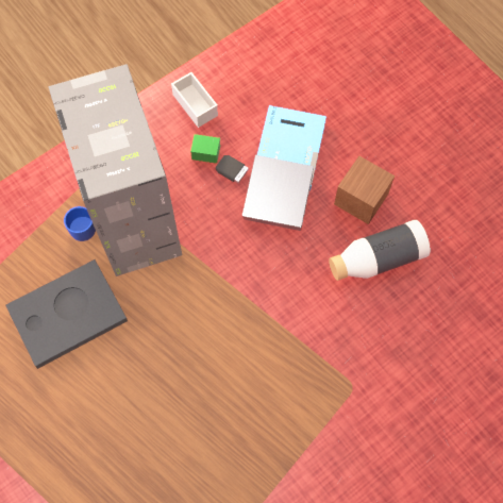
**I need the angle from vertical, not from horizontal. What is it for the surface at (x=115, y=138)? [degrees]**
90°

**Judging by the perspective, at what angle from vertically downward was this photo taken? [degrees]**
22°

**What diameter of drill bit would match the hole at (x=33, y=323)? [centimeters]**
2.0 cm

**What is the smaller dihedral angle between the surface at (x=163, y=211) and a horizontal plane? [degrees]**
90°

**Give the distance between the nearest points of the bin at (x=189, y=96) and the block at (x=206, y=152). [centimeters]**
2.4 cm

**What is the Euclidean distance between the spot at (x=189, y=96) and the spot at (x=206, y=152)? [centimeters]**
10.6 cm

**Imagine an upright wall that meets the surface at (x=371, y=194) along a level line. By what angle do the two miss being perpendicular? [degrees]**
0°

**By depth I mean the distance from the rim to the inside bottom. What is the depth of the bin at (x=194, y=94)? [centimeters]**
2.6 cm

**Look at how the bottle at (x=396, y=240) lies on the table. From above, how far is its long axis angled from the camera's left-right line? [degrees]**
21°

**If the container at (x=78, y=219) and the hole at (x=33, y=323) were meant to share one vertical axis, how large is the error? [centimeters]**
14.0 cm

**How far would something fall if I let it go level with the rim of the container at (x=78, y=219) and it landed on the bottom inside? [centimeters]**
2.6 cm

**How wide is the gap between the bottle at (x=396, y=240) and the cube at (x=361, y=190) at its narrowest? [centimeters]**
2.5 cm

